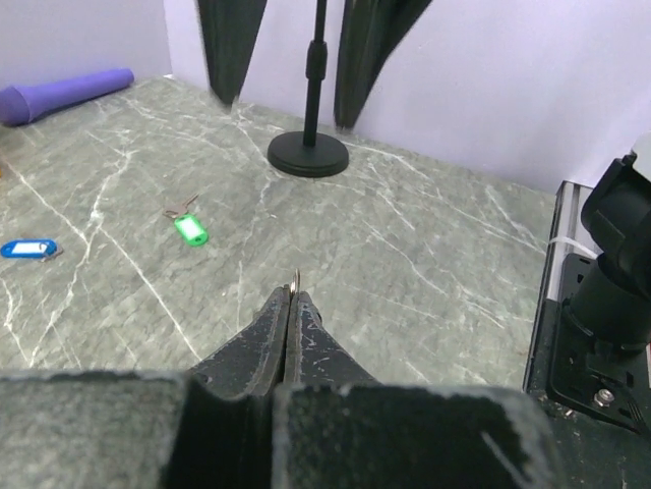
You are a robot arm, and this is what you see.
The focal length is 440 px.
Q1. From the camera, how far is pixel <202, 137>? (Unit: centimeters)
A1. Approximately 62.0 cm

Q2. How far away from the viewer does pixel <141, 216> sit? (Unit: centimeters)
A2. Approximately 45.9 cm

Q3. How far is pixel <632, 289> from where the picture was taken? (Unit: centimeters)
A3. Approximately 33.9 cm

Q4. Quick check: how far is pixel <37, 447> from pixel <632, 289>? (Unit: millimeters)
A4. Approximately 400 mm

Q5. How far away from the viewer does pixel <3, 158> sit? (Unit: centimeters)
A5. Approximately 52.1 cm

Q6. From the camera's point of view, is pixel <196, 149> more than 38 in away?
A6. Nope

